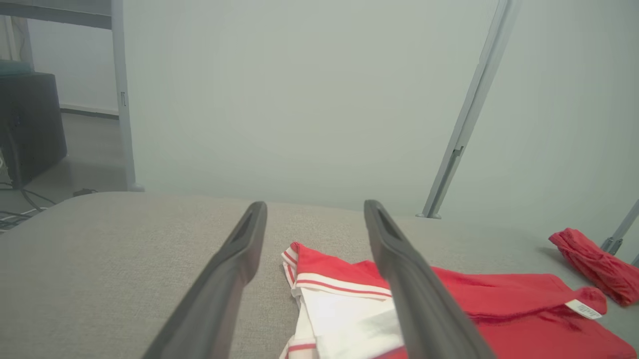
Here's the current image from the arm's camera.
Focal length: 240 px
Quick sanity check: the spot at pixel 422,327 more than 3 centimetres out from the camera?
yes
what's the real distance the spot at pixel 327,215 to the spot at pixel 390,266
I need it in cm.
39.8 centimetres
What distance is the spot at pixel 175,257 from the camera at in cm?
29.8 centimetres
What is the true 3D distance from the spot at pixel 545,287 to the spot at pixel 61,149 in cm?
207.9 centimetres
